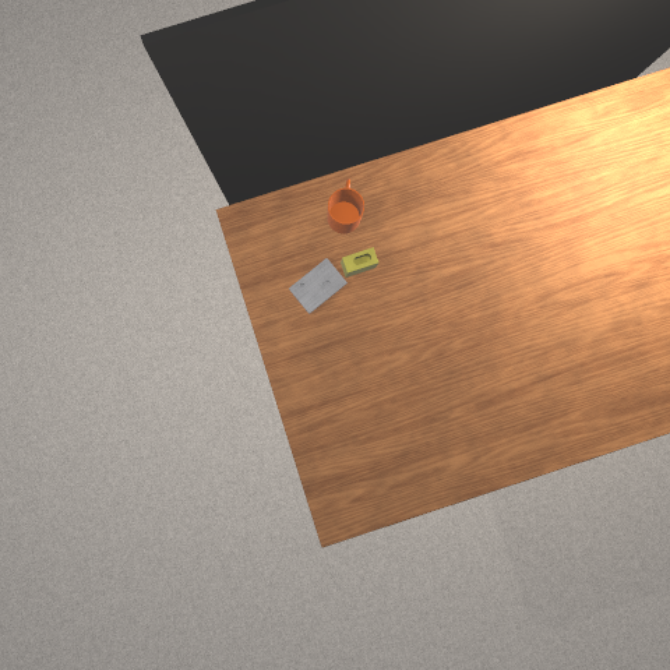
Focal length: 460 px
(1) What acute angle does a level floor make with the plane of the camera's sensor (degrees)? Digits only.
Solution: 4
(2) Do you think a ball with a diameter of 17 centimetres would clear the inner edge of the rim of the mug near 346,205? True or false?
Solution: False
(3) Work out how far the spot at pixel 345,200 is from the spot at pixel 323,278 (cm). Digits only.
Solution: 20
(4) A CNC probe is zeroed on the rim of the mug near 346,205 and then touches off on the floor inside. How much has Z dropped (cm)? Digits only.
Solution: 8
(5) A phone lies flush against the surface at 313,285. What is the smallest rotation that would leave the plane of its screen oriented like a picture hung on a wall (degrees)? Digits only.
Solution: 89
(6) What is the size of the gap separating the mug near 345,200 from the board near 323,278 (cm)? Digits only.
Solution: 7
